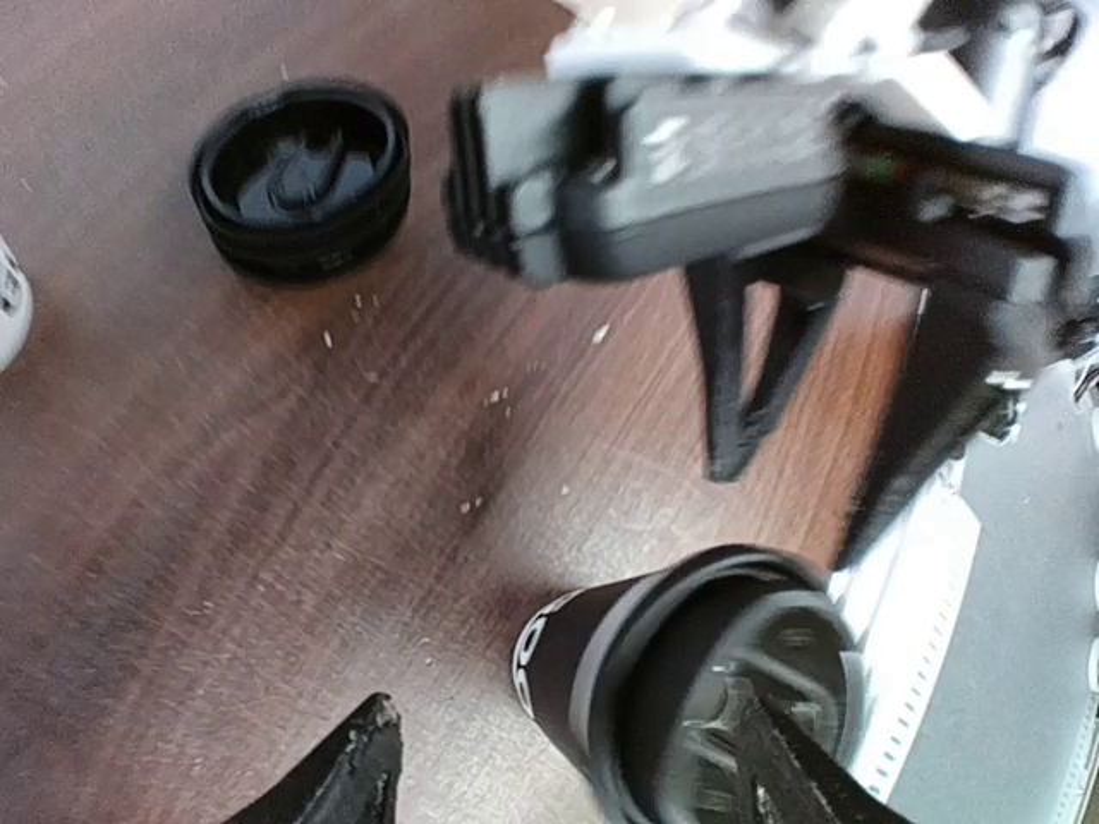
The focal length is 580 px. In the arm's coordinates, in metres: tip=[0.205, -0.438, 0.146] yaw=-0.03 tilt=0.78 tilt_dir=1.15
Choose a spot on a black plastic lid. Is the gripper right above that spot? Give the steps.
Black plastic lid: pixel (303, 172)
Where the gripper would land: (451, 652)
Error right in the picture ≈ -0.081 m
Error up in the picture ≈ 0.183 m
Picture right, in the arm's axes = (cos(yaw), sin(yaw)) = (cos(-0.03), sin(-0.03)) = (1.000, -0.030)
Picture up, in the arm's axes = (-sin(yaw), cos(yaw)) = (0.030, 1.000)
Move = error right × picture right + error up × picture up = -0.081 × (1.000, -0.030) + 0.183 × (0.030, 1.000) = (-0.076, 0.185) m
Target = tip + move = (0.205, -0.438) + (-0.076, 0.185) = (0.129, -0.253) m
Length of the move = √((-0.076)² + 0.185²) = 0.200 m
Lined up (within 0.02 m)? 0.200 ≥ 0.02, so no
